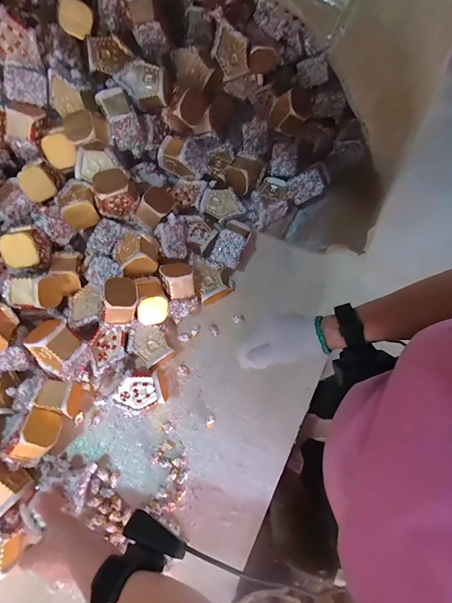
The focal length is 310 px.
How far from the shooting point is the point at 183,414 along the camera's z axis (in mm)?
512

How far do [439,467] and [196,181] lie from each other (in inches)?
21.98

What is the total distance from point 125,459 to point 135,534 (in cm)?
14.8

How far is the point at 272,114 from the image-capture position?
0.646 metres

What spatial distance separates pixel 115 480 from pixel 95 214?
429 mm

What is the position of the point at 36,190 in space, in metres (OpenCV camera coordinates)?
(-0.321, -0.189, 0.528)

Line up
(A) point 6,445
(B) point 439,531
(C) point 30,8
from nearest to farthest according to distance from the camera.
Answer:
(B) point 439,531
(A) point 6,445
(C) point 30,8

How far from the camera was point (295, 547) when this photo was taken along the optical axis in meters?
0.566

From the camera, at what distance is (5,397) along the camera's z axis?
1.551 feet

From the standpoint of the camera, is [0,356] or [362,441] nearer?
[362,441]

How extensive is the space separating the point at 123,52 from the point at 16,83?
18.8 cm

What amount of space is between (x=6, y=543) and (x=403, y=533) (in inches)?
19.62

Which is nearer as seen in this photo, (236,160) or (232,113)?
(236,160)

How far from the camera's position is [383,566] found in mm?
212

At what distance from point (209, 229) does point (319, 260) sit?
0.229 m

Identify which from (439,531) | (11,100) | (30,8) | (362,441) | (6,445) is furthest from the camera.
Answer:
(30,8)

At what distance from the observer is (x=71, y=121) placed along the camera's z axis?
50.7 centimetres

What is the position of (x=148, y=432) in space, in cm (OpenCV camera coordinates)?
(-12.6, 21.3, 50.5)

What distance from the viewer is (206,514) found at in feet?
1.561

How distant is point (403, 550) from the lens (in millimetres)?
210

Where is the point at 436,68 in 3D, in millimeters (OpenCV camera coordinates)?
(201, -223, 298)

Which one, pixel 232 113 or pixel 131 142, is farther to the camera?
pixel 232 113

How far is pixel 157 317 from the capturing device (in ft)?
1.617
